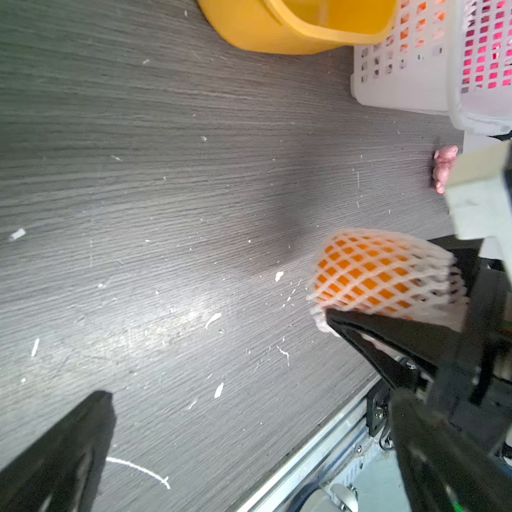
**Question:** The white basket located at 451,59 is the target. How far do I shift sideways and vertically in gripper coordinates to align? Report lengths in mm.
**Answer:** Right 144 millimetres and up 107 millimetres

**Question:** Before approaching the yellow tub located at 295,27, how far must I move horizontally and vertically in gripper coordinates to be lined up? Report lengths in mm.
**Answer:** Right 27 millimetres and up 117 millimetres

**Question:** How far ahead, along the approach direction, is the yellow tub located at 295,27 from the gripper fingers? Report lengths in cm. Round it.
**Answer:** 12 centimetres

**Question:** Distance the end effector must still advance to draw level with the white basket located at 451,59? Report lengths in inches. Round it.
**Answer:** 7 inches

